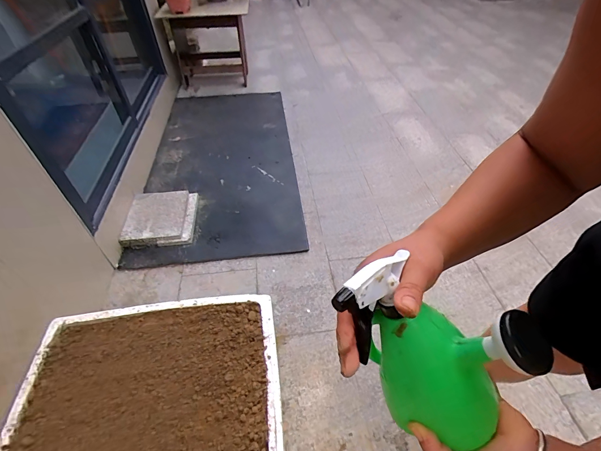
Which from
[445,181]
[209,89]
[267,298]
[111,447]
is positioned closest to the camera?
[111,447]

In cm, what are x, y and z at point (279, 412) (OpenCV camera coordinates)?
(-4.6, 41.3, 70.0)

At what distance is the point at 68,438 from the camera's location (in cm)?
67.8

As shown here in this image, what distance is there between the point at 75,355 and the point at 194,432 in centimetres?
38.2

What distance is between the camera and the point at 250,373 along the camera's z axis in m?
0.758

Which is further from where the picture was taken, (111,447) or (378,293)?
(111,447)

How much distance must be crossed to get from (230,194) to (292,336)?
840 millimetres

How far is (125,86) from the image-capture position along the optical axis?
2.380 metres

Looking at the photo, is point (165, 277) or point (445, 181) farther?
point (445, 181)

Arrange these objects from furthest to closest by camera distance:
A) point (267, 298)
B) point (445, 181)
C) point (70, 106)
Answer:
point (70, 106), point (445, 181), point (267, 298)

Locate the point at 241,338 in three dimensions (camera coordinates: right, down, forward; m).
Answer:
(-0.153, 0.292, 0.822)

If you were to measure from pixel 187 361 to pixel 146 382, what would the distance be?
0.099 m

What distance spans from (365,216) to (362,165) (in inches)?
17.04

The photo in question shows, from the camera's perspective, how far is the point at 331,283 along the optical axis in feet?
4.153

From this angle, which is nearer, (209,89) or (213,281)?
(213,281)

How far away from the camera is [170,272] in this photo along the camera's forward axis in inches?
51.17

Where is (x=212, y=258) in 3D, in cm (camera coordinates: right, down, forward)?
(-37.8, 14.1, 135.6)

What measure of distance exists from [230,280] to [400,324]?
1066 millimetres

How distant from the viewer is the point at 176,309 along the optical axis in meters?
0.881

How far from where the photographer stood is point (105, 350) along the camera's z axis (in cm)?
81.3

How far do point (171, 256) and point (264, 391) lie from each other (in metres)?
0.826

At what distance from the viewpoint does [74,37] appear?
1566 mm

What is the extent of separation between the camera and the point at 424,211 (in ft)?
5.106
